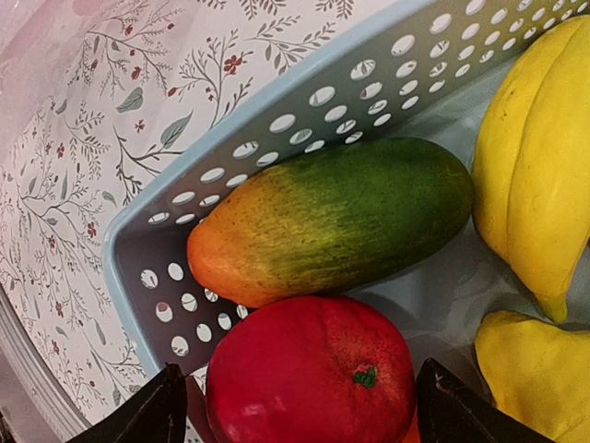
Looking at this photo, what's the depth of pixel [542, 39]? No need to be exact. 94 mm.
So how far away from us is pixel [427, 427] in this picture? No need to be exact. 79 mm.
Who is nearer to the camera, pixel [370, 104] or pixel [265, 57]? Pixel [370, 104].
Who is nearer to the camera, pixel [25, 258] or pixel [331, 119]? Pixel [331, 119].
Tell me the distance from the viewpoint to pixel [224, 281]. No need to be exact. 112 mm.
How long would a straight line from pixel [427, 427] to pixel [25, 258] be? No need to be exact. 446 mm.
Based on this photo, what's the distance between pixel [331, 119] and pixel [224, 281]? No need to be exact. 69 mm.
Distance from pixel [370, 104] to pixel [265, 57]? No need to be exact. 96 mm.
